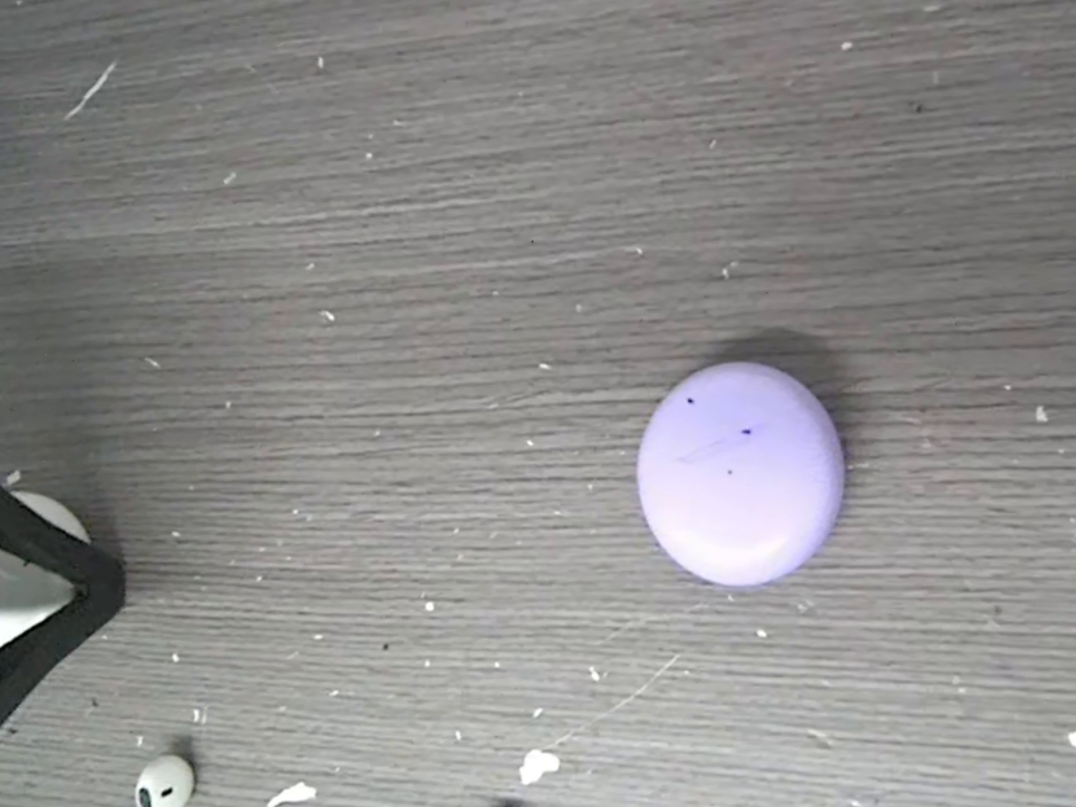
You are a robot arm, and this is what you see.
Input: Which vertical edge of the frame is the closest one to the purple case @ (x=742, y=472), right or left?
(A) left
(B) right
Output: (B) right
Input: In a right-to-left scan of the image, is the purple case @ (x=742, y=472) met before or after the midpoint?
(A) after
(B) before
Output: (B) before
